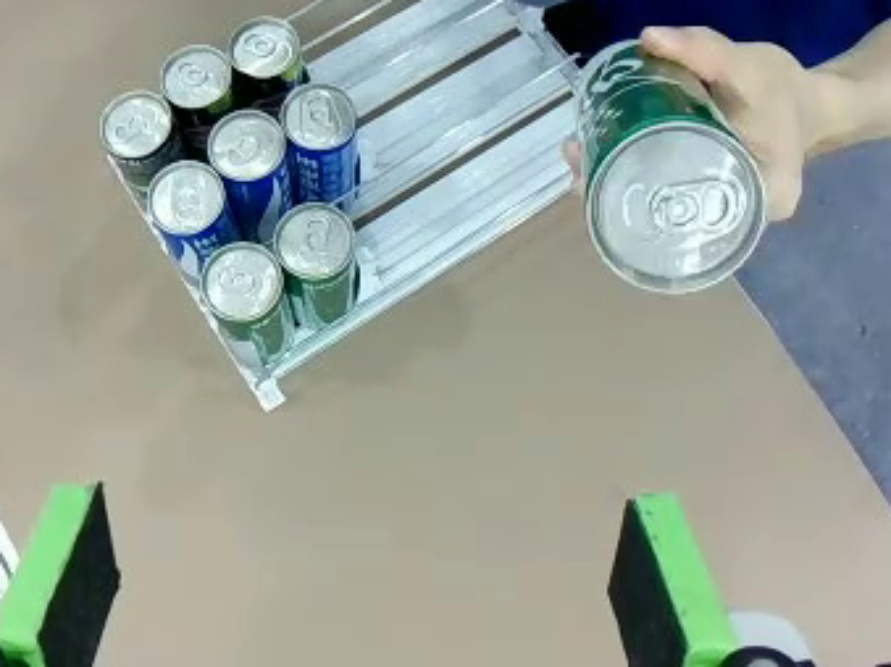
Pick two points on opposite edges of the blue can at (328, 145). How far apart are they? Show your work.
Real span ≈ 4.4 cm
Edge pixels: (289, 148), (355, 143)
Span in the image = √((355 − 289)² + (148 − 143)²) = 66 px
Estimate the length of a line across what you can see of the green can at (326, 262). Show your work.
Real span ≈ 4.5 cm
Edge pixels: (284, 274), (353, 256)
Span in the image = √((353 − 284)² + (274 − 256)²) = 71 px
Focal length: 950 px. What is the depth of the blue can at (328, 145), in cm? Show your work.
Depth = focal length × real span ÷ span in the image = 950 × 4.4 ÷ 66 = 63.3 cm
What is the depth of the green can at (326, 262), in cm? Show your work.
Depth = focal length × real span ÷ span in the image = 950 × 4.5 ÷ 71 = 60.2 cm
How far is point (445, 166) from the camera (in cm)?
76.3
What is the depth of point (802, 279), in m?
1.679
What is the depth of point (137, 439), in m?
0.696
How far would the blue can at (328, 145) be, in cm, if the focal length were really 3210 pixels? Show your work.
Depth = focal length × real span ÷ span in the image = 3210 × 4.4 ÷ 66 = 214.0 cm
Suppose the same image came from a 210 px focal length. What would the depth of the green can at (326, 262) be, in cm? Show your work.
Depth = focal length × real span ÷ span in the image = 210 × 4.5 ÷ 71 = 13.3 cm
